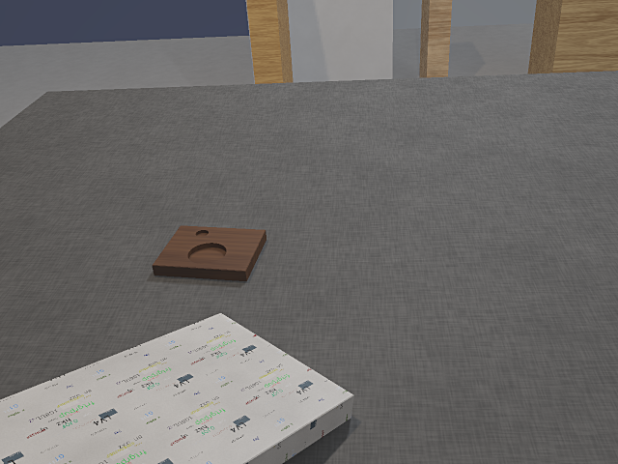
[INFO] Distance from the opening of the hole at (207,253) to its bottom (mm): 5
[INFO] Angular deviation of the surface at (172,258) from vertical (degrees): 90
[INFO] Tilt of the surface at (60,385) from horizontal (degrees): 12
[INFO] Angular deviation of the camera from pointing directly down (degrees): 59
